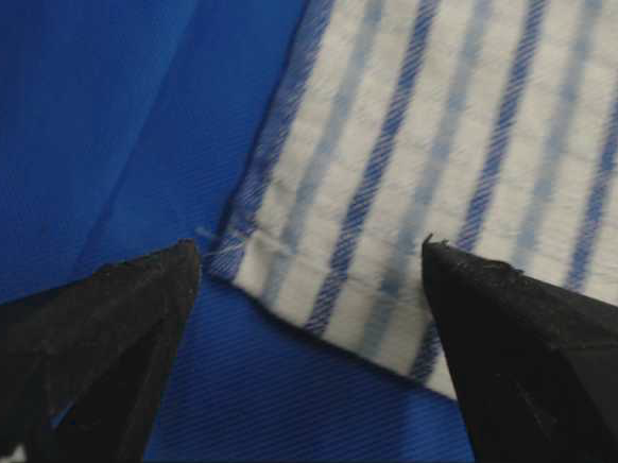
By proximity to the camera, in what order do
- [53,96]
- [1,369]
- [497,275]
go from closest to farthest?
1. [1,369]
2. [497,275]
3. [53,96]

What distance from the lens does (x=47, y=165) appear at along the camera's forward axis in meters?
0.174

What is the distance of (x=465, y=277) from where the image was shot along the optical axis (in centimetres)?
13.1

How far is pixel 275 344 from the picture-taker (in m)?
0.161

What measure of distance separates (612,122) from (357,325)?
79 millimetres

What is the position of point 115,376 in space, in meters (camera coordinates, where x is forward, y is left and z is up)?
(0.134, 0.039, -0.029)

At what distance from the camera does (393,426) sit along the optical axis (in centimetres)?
15.5

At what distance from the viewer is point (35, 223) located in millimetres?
171

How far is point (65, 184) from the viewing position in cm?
17.3

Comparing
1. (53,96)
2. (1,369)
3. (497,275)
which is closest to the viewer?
(1,369)

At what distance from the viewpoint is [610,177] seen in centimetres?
16.0

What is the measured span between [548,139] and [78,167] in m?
0.117

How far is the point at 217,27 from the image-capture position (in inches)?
7.13

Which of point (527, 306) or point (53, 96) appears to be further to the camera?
point (53, 96)

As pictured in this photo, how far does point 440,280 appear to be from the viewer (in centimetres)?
14.8

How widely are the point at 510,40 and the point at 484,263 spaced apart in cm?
6.4

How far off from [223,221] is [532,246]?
2.91 inches

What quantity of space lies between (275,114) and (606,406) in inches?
4.24

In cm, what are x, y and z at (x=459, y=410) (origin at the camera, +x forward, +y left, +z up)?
(15.5, -3.4, -4.1)

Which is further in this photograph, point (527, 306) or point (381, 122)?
point (381, 122)

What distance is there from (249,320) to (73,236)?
0.050 metres

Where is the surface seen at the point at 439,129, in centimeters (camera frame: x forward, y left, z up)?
(16.4, -3.1, 2.5)

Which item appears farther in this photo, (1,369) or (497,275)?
(497,275)
